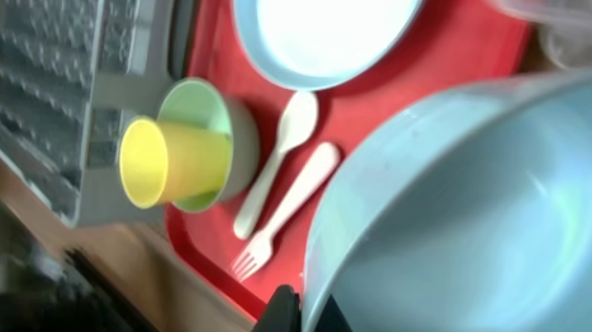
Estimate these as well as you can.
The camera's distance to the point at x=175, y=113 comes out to 40.4 cm.
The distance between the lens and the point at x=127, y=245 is 54.5 cm.
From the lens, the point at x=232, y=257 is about 40.6 cm away.
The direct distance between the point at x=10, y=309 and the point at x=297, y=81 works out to 41.0 cm.
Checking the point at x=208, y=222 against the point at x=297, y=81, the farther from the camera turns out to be the point at x=208, y=222.
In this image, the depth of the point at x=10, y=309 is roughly 45.9 cm.
